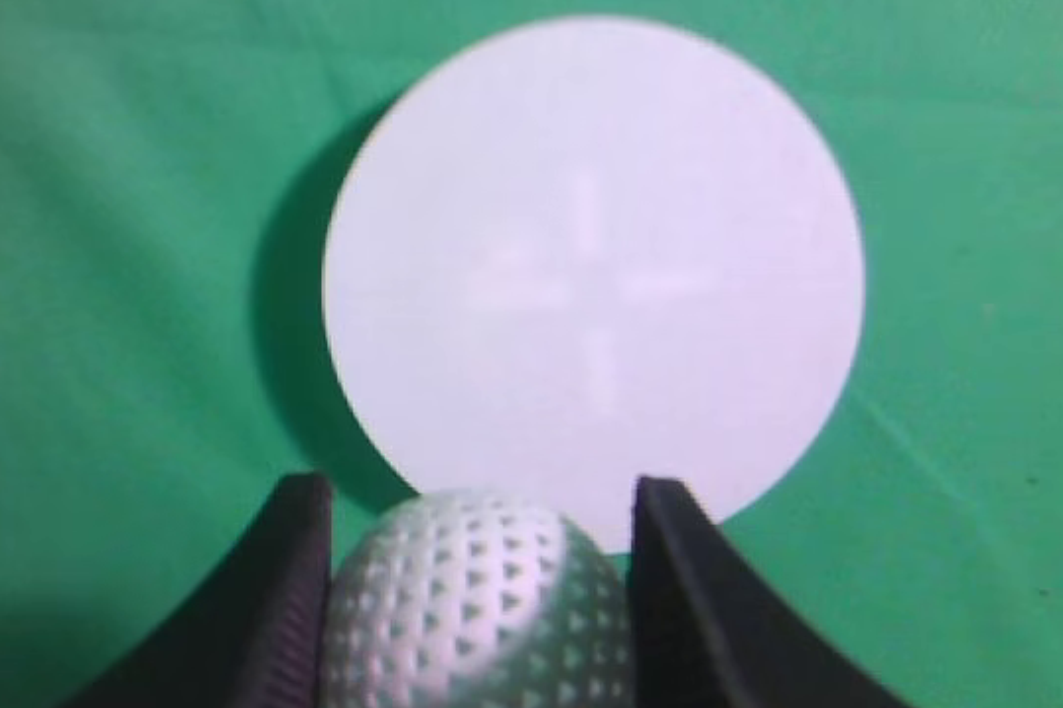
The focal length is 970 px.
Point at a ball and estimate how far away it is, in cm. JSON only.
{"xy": [478, 651], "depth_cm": 9.9}
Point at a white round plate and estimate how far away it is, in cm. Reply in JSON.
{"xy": [596, 275], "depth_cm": 22.1}
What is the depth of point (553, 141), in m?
0.220
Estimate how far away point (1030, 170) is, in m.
0.217
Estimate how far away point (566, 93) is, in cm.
21.9
